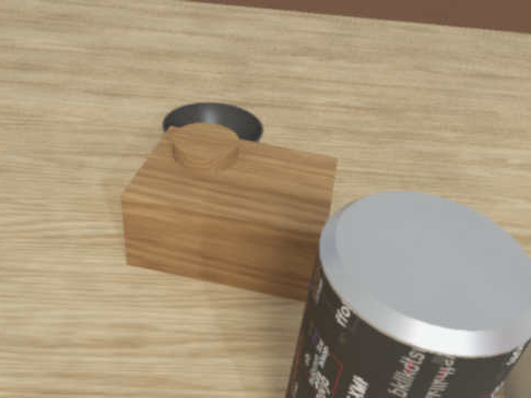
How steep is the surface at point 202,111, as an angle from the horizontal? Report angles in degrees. 67 deg
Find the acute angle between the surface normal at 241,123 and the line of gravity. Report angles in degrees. 65 deg
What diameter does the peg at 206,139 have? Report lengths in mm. 39 mm
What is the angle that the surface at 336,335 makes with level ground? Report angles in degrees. 90 deg
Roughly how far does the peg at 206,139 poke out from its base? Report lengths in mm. 11 mm
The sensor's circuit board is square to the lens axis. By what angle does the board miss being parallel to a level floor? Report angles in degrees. 53 deg
